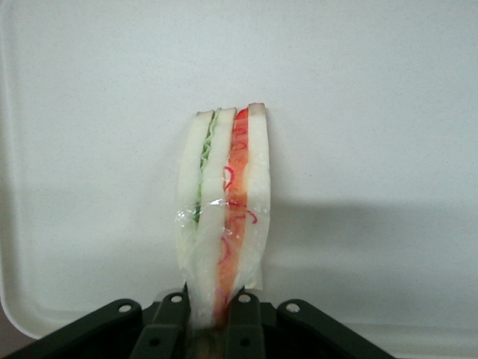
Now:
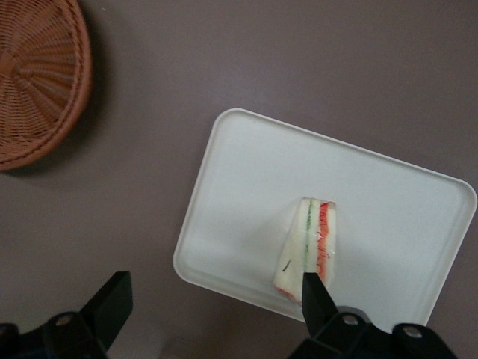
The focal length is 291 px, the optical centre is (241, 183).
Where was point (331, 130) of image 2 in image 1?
out of view
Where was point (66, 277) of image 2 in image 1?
out of view
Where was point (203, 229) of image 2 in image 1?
[44, 233]
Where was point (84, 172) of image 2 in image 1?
out of view
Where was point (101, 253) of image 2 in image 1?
out of view
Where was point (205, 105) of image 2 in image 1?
out of view
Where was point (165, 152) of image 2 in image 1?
out of view
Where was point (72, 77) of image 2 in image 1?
out of view
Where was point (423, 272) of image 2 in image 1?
out of view
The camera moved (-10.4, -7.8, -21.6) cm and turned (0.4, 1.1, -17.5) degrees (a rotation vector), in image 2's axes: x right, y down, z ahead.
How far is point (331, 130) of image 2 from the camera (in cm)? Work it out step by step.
Same point in image 1: out of view, so can't triangulate
Depth by eye: about 40.9 cm
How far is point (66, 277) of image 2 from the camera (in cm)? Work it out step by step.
Same point in image 1: out of view, so can't triangulate
Depth by eye: about 45.9 cm
